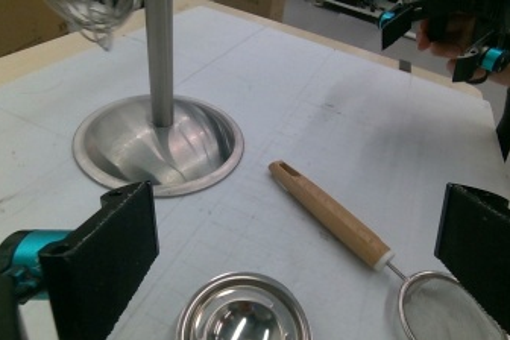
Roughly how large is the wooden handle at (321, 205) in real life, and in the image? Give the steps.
Real span ~ 11.9 cm
Edge pixels: (274, 163), (386, 262)
Span in pixels = sqrt((386 - 274)**2 + (262 - 163)**2) = 149 px
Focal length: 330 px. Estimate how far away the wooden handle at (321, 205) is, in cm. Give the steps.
Depth = focal length * real span / span in pixels = 330 * 11.9 / 149 = 26.4 cm
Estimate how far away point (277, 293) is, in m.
0.20
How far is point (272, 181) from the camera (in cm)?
28.8
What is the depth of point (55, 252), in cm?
6.2
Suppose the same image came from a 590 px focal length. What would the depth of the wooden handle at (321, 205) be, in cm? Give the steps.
Depth = focal length * real span / span in pixels = 590 * 11.9 / 149 = 47.1 cm
